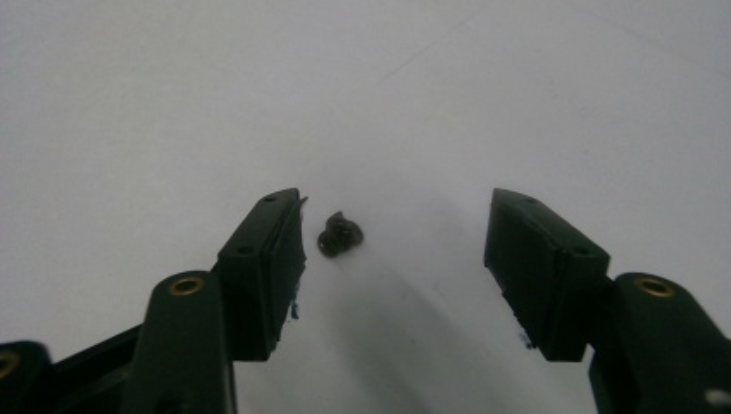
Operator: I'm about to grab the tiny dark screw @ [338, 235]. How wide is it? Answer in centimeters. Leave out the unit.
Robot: 1.6
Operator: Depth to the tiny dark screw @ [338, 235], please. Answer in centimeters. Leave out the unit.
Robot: 13.6
